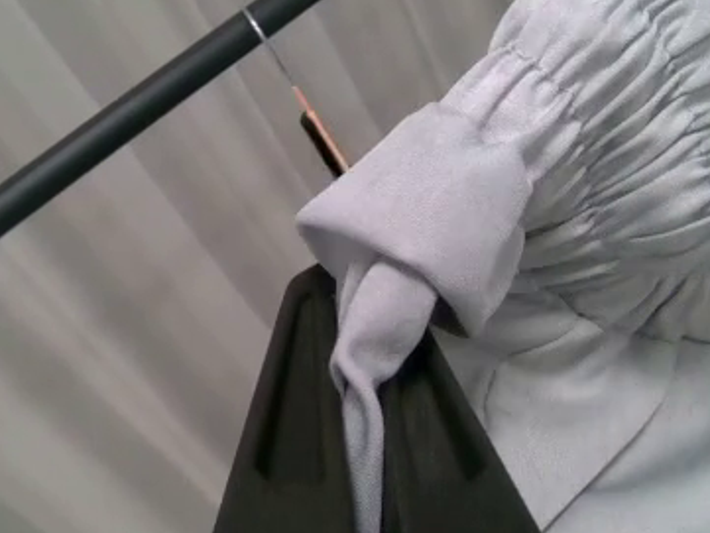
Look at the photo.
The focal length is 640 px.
depth check: the spot at [10, 278] vs the spot at [203, 299], which is farther

spot at [203, 299]

How far back from the lens is the spot at [223, 284]? Give it in inches. Leave out the unit.

44.4

Estimate depth: the spot at [179, 459]. Give it in inches. Leave out the unit.

45.3

